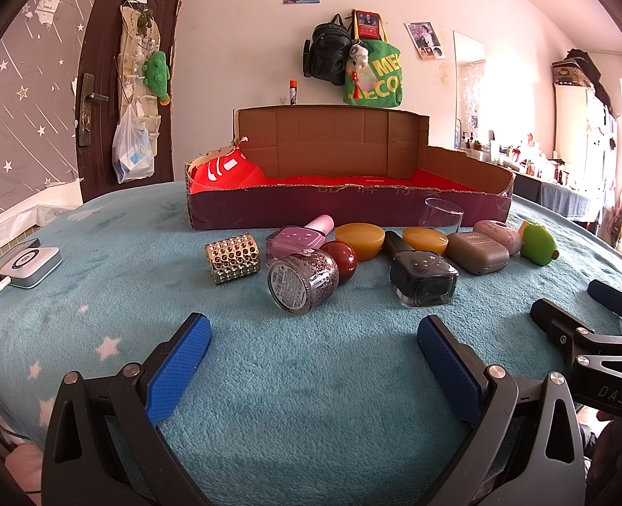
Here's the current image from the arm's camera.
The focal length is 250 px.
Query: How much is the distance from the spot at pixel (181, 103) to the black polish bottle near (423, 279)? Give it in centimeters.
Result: 150.3 centimeters
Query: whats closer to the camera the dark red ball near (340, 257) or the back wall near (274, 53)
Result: the dark red ball
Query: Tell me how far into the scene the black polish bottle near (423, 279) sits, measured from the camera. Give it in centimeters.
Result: 12.1 centimeters
